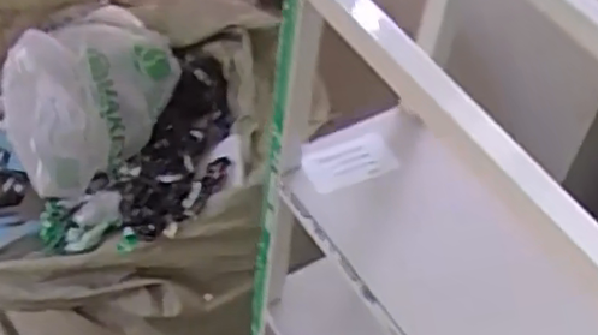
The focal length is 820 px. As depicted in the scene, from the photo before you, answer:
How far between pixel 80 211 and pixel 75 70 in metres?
0.248

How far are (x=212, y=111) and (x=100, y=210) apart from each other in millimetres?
292

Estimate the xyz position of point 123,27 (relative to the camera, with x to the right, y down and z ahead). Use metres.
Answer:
(-0.333, -0.267, 1.571)

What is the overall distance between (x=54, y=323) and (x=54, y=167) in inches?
12.52

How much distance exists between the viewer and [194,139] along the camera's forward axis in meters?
1.525

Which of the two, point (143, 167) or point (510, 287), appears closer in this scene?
point (510, 287)

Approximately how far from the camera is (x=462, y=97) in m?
0.594

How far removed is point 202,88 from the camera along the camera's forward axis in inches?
61.31

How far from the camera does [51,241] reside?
1410 millimetres

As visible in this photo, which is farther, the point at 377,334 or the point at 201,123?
the point at 201,123

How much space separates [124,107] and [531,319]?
914 mm

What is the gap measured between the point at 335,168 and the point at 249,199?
1.678 ft

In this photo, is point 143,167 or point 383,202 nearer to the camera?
point 383,202

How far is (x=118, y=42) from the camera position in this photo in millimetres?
1541

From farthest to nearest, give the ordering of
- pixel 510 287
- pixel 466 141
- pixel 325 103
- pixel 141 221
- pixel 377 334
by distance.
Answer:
1. pixel 325 103
2. pixel 141 221
3. pixel 377 334
4. pixel 510 287
5. pixel 466 141

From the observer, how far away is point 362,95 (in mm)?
1453

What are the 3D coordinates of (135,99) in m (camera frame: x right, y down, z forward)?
(-0.299, -0.125, 1.508)

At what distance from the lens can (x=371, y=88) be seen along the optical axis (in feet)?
4.666

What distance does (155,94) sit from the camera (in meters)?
1.509

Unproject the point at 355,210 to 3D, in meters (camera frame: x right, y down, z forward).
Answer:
(0.060, 0.046, 0.867)

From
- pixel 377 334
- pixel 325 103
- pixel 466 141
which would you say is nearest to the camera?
pixel 466 141

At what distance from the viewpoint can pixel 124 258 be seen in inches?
54.31

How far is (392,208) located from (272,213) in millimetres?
152
